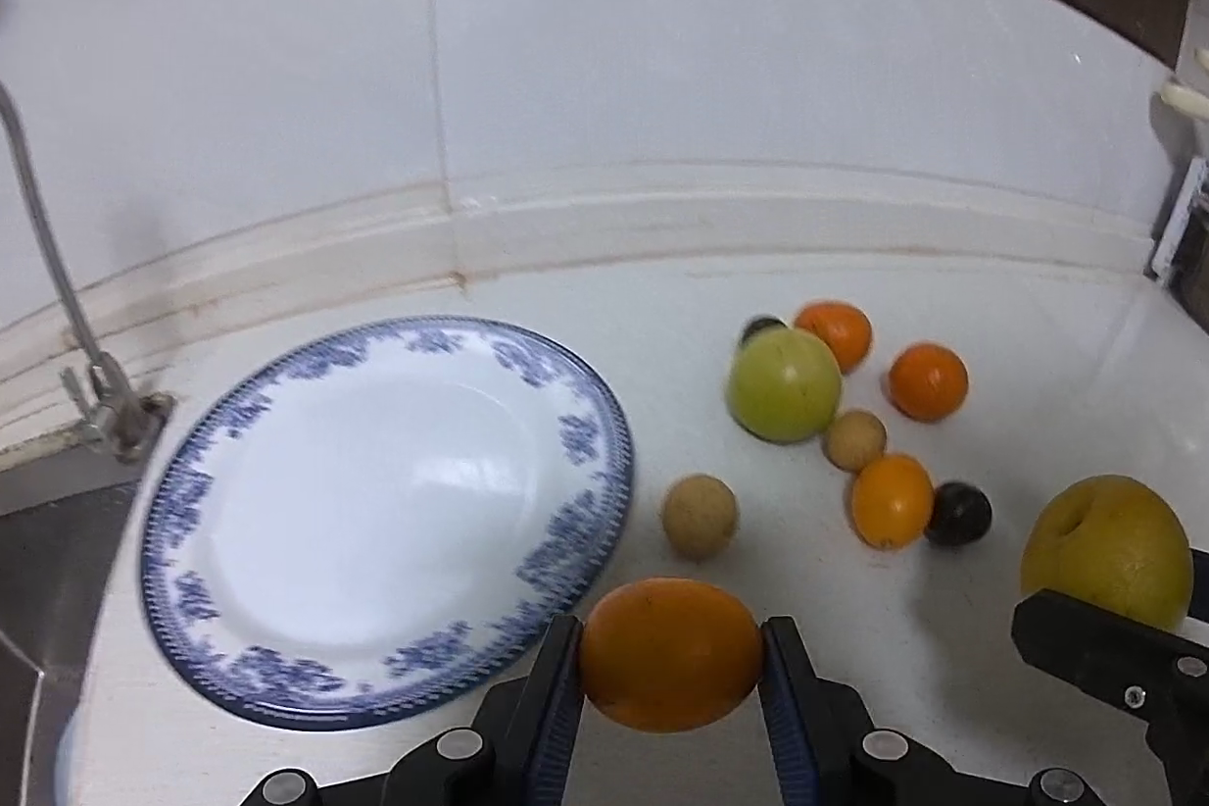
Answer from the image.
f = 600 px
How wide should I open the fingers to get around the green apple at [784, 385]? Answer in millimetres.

Around 49 mm

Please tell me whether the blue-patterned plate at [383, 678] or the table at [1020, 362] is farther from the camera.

The table

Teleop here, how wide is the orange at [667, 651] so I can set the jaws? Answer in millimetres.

Around 35 mm

